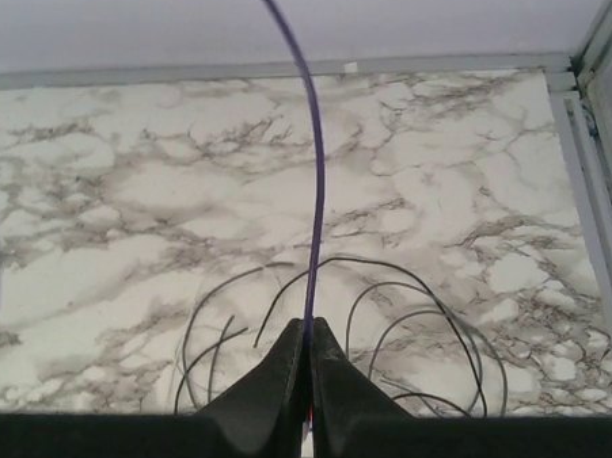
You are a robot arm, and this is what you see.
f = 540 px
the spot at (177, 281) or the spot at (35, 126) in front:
spot at (177, 281)
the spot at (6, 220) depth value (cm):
57.7
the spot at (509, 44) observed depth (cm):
65.3
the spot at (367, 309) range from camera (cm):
50.7
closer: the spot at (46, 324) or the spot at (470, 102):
spot at (46, 324)
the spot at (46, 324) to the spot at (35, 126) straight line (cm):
25.1
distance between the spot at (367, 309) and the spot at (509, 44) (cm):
38.4
